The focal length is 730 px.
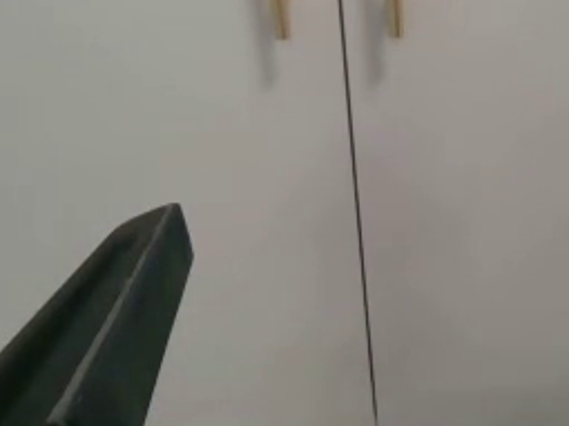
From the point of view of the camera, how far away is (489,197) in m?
0.57

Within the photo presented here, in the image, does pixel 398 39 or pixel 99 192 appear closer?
pixel 398 39

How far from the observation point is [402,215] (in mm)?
587

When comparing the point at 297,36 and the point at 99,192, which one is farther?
the point at 99,192

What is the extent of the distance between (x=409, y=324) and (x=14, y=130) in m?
0.35

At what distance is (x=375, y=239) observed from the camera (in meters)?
0.60

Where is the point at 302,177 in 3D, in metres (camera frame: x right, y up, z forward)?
(0.015, 0.027, 0.580)

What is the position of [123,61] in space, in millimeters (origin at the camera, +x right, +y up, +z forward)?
(-110, 106, 550)

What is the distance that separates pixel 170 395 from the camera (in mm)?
733

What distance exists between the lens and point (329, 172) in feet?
1.88

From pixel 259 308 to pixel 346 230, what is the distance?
0.12m

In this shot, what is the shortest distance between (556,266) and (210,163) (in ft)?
0.97

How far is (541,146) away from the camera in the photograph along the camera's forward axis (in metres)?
0.54

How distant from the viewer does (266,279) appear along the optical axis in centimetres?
64.0

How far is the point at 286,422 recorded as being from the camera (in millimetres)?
740

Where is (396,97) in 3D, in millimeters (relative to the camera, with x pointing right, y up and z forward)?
(82, 84, 533)

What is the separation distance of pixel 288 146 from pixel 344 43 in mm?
92

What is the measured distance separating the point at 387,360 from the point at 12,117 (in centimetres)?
37.0

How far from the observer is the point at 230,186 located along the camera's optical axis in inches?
23.36

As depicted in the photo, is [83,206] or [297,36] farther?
[83,206]

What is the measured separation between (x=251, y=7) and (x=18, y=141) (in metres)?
0.21
